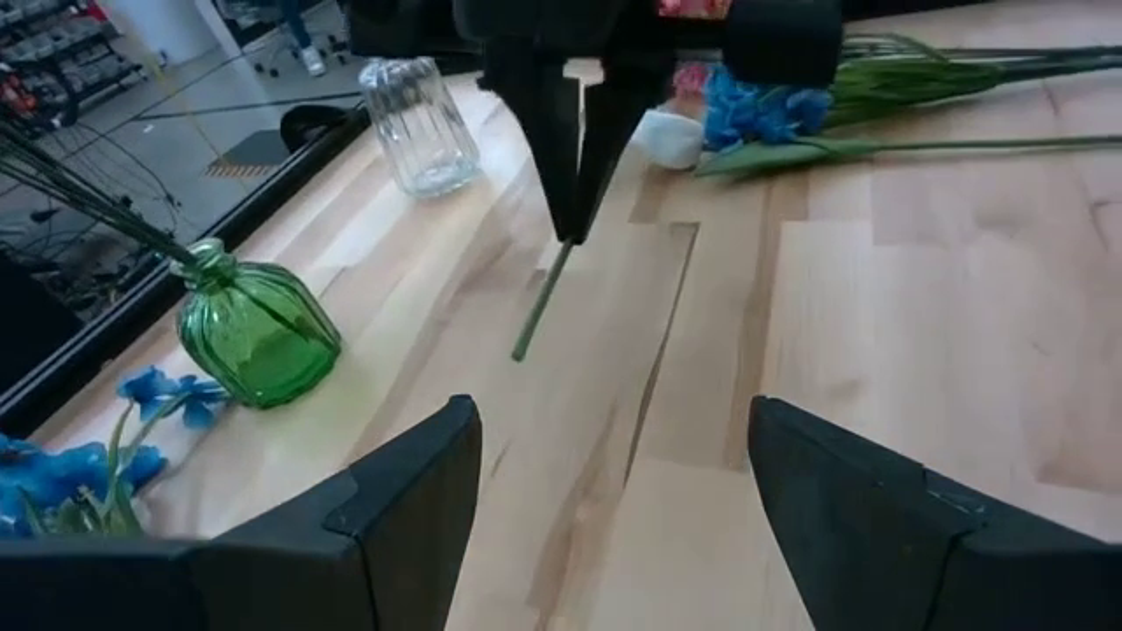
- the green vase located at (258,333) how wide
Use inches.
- 3 inches
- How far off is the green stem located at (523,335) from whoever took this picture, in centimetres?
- 29 centimetres
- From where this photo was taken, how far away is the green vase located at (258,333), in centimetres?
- 28 centimetres
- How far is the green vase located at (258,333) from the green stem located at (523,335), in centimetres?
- 13 centimetres
